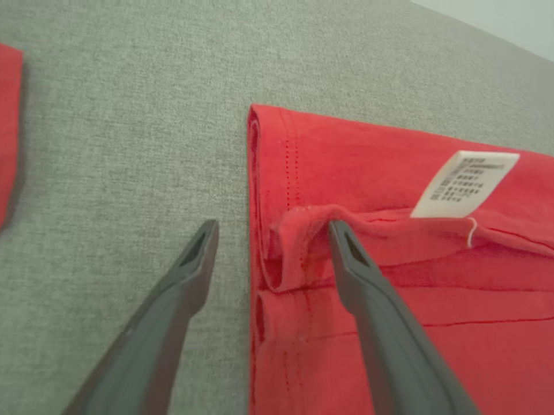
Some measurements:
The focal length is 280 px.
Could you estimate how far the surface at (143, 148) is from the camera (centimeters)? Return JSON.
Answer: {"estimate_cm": 11.6}
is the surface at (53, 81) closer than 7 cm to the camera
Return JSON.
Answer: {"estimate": false}
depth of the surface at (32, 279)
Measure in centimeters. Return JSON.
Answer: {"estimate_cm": 9.0}
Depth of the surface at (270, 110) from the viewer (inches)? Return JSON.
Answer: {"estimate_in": 5.0}
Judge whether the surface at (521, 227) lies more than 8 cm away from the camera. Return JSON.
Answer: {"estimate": true}
